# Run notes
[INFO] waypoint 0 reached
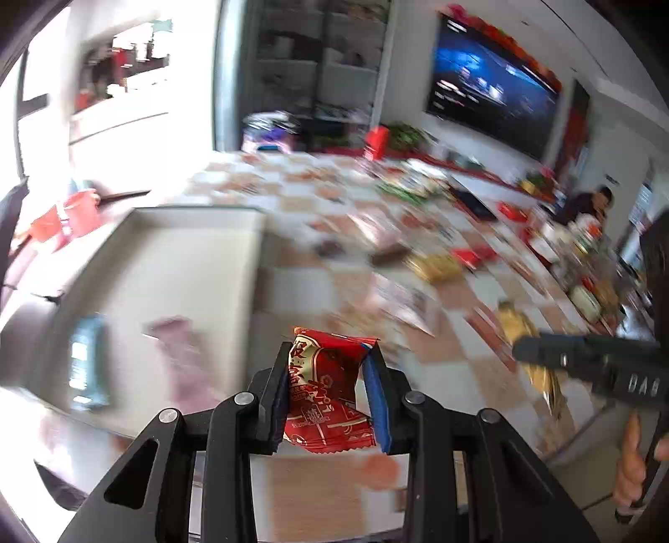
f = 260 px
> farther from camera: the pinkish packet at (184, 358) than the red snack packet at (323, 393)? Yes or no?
Yes.
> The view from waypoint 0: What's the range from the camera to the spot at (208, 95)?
103.7 cm.
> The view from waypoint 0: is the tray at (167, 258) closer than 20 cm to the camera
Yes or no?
No.
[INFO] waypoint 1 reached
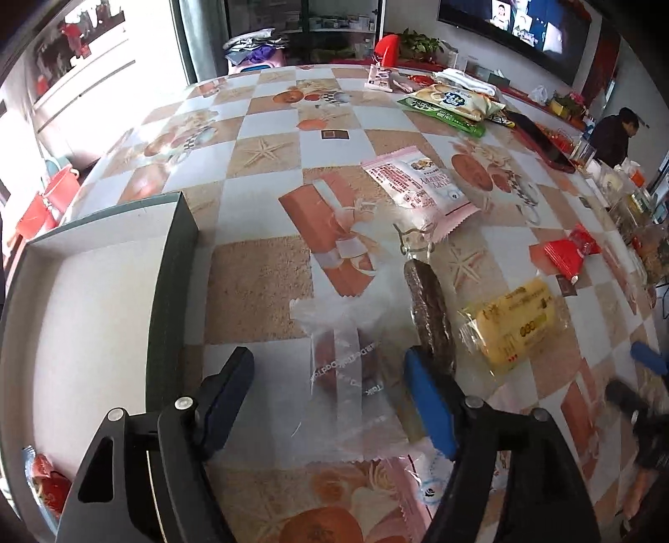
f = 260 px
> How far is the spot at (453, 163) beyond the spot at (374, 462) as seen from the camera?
9.9 cm.
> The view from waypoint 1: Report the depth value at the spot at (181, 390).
10.5 cm.
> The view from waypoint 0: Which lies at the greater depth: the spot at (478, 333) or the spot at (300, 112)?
The spot at (300, 112).
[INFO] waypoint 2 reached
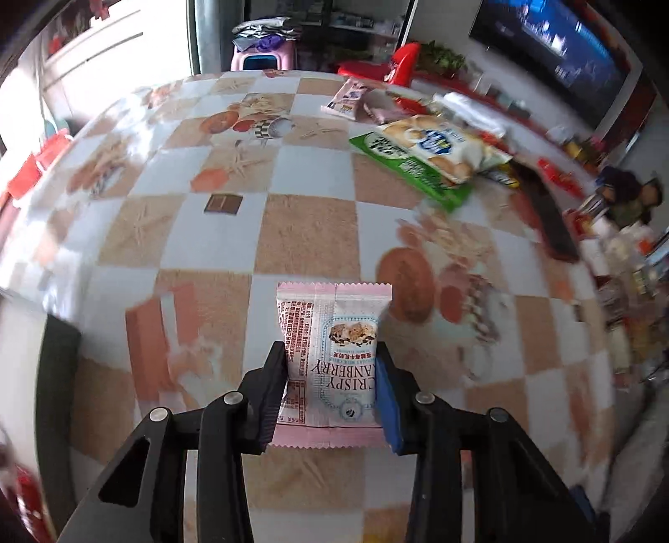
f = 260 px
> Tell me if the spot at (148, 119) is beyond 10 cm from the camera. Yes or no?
Yes.
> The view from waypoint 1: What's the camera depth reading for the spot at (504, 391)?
10.7 cm.
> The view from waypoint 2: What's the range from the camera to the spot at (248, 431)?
6.3 cm.
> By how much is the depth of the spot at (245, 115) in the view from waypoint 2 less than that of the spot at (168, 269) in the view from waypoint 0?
3.4 cm.
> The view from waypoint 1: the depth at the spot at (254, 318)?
12.7 cm.
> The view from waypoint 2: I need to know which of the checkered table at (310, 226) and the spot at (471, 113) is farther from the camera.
The spot at (471, 113).
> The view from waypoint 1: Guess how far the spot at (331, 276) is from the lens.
13.8 cm.
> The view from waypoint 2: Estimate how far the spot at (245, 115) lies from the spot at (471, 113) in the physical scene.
29.6 cm.
